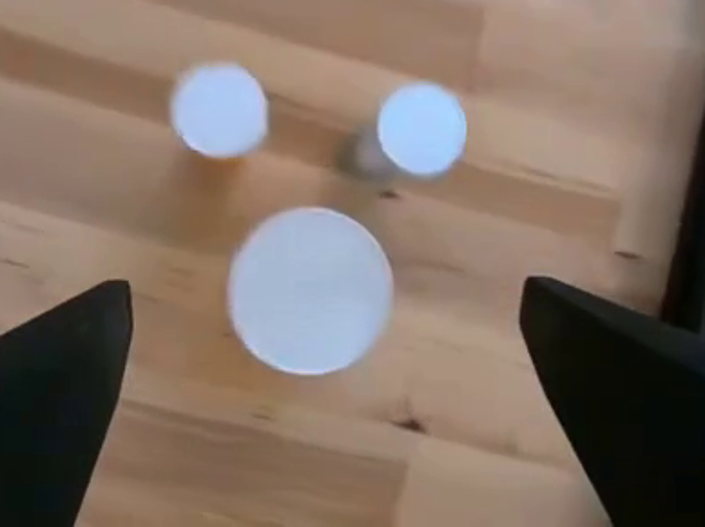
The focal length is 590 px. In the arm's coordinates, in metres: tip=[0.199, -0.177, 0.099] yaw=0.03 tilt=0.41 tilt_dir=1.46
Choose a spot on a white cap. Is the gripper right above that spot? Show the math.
White cap: at (309, 290)
Going straight down, the gripper lands at: (310, 279)
Gap right in the picture ~ 0.000 m
Gap up in the picture ~ -0.003 m
Picture right, in the arm's axes = (cos(yaw), sin(yaw)) = (cos(0.03), sin(0.03)) = (1.000, 0.030)
Picture up, in the arm's axes = (-sin(yaw), cos(yaw)) = (-0.030, 1.000)
Move = gap right * picture right + gap up * picture up = 0.000 * (1.000, 0.030) + (-0.003) * (-0.030, 1.000) = (0.000, -0.003) m
New position = tip + move = (0.199, -0.177) + (0.000, -0.003) = (0.199, -0.180) m
Distance to move = sqrt(0.000**2 + (-0.003)**2) = 0.003 m
Lined up (within 0.02 m)? 0.003 < 0.02, so yes
